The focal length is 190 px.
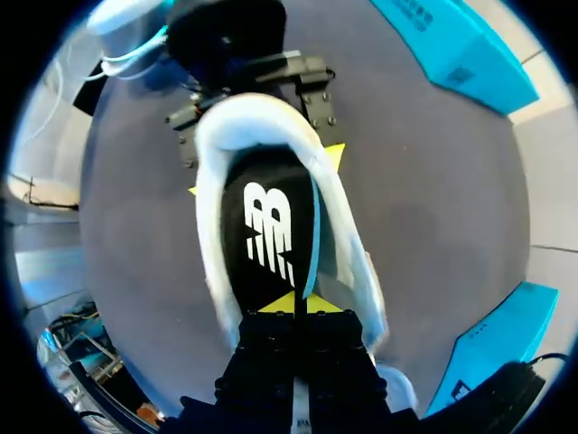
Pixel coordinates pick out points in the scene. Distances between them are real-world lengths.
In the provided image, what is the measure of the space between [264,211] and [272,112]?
5.4cm

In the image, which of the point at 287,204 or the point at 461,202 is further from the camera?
the point at 461,202

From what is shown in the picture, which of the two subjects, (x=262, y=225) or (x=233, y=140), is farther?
(x=262, y=225)

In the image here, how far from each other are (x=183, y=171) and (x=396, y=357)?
1.158 ft

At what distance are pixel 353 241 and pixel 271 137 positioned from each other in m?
0.066

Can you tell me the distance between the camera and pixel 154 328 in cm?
17.6

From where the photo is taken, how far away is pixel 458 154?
18.3cm

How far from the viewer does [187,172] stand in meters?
0.174

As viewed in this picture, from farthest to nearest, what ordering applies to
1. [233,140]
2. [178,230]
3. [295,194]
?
[178,230] > [295,194] > [233,140]

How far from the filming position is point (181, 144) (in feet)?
0.383

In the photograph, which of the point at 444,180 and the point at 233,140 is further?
the point at 444,180

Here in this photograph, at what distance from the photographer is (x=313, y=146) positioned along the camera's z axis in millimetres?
84

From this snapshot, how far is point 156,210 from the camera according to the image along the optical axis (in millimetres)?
173

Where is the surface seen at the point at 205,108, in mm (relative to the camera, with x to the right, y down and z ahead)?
(-73, -87, 112)

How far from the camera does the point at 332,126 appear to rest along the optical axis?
0.412ft

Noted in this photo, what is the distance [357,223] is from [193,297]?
0.194 metres

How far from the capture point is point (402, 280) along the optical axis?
18.4 centimetres

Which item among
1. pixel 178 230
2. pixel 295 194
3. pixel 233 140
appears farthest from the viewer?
pixel 178 230

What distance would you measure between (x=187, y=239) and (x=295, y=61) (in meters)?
0.192

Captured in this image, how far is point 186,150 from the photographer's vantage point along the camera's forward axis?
0.389 ft

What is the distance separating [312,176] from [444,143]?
0.711ft

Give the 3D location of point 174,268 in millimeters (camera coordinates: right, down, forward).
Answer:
(-143, 52, 176)

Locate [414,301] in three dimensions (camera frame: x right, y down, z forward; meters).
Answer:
(0.137, 0.095, 0.186)
